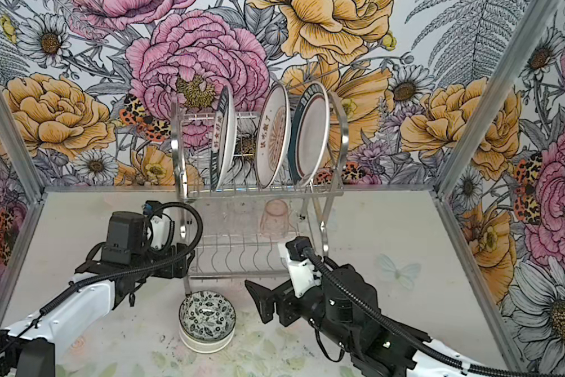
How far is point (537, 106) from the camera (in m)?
0.93
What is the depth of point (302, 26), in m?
0.94
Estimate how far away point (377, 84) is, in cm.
104.2
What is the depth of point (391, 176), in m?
1.28
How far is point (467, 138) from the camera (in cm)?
113.4
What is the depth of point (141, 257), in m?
0.77
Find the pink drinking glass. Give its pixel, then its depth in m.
(272, 217), 1.031 m
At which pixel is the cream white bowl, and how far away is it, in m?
(217, 345), 0.861 m
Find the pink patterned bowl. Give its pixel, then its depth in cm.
(205, 315), 92.4 cm
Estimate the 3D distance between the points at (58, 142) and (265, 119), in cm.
59.9
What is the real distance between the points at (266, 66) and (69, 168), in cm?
63.6
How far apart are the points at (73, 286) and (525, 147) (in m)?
0.99
